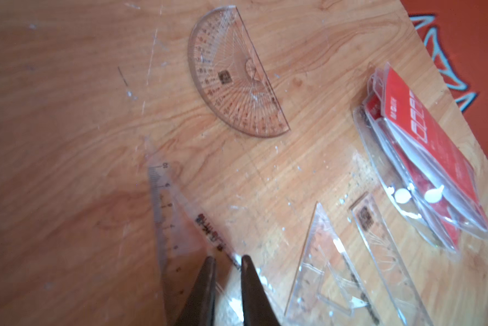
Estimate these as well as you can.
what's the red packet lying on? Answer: the wooden table
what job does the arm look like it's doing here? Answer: It looks like it's about to pick up a clear drawing tool from the table.
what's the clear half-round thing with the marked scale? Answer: It's a transparent plastic protractor.
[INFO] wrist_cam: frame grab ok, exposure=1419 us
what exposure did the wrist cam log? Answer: 1419 us
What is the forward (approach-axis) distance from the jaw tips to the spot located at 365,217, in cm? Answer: ~5.2 centimeters
